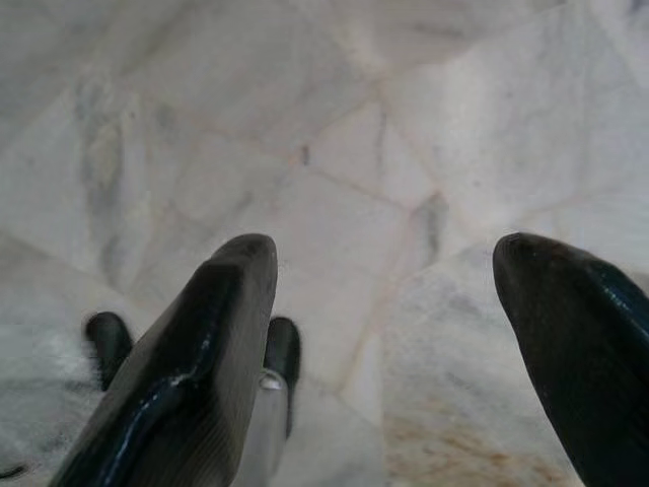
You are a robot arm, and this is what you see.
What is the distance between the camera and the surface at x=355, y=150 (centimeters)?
70.4cm, roughly.
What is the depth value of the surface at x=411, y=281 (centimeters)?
About 67.5cm.
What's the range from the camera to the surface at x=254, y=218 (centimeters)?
About 69.8cm from the camera.
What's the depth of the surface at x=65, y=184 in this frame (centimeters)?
It's about 72.9cm away.
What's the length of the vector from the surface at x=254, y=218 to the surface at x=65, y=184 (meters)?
The distance is about 0.348m.
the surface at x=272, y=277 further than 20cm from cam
no
